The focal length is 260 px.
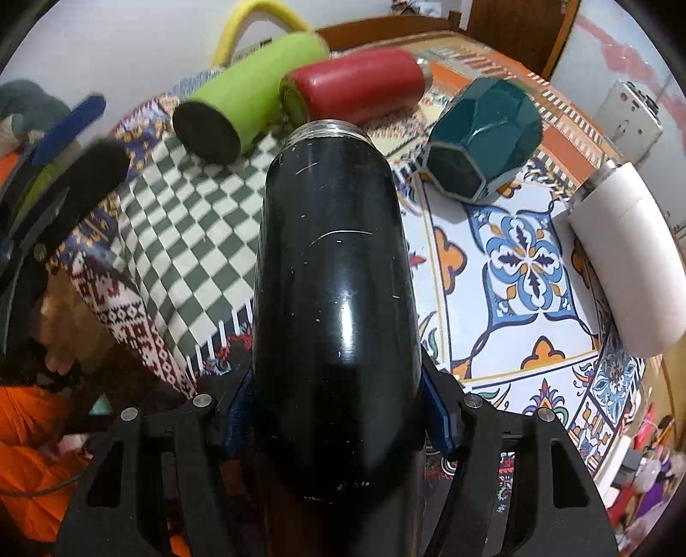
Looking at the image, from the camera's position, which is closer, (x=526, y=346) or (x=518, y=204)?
(x=526, y=346)

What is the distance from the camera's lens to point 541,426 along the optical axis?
5.5 cm

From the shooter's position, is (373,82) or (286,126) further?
(286,126)

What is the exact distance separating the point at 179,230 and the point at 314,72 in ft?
0.470

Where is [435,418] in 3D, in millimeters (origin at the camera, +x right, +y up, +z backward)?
(32, -42, -73)

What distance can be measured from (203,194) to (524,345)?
23.6 centimetres

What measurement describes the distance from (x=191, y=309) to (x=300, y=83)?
158mm

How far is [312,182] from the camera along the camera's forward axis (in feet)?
0.279

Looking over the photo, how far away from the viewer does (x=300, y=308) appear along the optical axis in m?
0.075

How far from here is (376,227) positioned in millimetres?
84

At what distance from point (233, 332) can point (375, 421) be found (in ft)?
0.315

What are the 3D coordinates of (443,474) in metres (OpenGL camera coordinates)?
(0.056, -0.099, -0.105)

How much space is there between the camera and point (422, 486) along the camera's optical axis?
0.067 m

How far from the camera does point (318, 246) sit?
7.8cm

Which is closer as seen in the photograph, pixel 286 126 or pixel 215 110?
pixel 215 110

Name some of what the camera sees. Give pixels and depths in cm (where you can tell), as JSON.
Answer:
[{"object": "dark teal faceted cup", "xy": [479, 137], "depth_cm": 11.4}, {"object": "black cup", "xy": [335, 300], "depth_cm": 7.4}, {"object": "green cup", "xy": [253, 94], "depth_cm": 14.3}, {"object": "white cup", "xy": [630, 257]}, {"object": "red cup", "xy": [359, 84], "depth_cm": 14.3}]

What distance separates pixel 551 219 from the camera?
15.6 centimetres

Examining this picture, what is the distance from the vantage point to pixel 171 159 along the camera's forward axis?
176 mm
